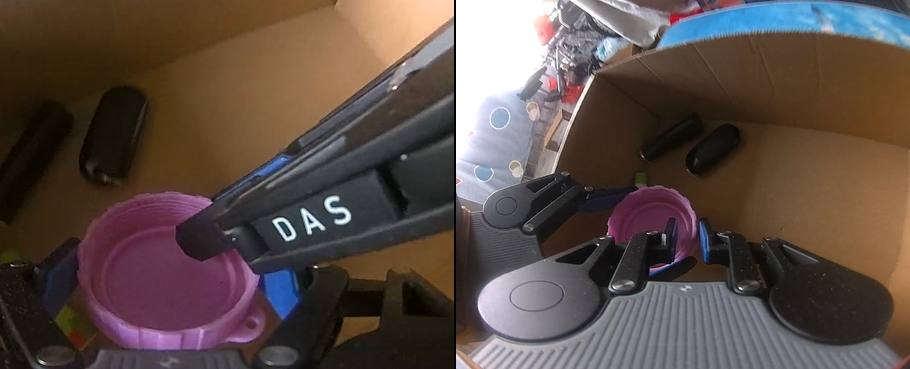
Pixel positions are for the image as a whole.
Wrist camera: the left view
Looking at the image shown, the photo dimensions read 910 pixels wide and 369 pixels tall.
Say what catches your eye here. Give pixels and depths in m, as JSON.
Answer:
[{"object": "black oval case", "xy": [114, 137], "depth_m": 0.213}, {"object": "pink ridged lid", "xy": [166, 278], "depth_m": 0.141}, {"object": "black cylinder", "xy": [26, 162], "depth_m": 0.199}]

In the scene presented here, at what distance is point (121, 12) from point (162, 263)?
145mm

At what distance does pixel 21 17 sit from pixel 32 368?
0.17 metres

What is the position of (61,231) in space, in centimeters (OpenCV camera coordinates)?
(-9.6, 2.9, 20.5)

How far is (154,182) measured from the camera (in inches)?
8.74

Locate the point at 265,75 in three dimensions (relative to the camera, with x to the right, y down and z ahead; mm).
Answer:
(28, -75, 257)

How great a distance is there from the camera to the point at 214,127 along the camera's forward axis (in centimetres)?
23.8

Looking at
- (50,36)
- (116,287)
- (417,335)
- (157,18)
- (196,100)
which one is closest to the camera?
(417,335)

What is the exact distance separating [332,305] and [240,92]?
0.19m

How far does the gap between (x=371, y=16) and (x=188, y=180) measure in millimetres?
193

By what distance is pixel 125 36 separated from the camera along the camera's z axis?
0.700 feet

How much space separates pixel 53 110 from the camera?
0.701 feet

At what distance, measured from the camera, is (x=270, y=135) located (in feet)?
0.79

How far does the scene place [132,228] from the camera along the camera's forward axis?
0.15 metres

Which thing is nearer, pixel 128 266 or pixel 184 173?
pixel 128 266

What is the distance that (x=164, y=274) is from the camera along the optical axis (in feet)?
0.47

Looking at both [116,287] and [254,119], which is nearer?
[116,287]

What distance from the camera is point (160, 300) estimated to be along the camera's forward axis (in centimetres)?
13.4
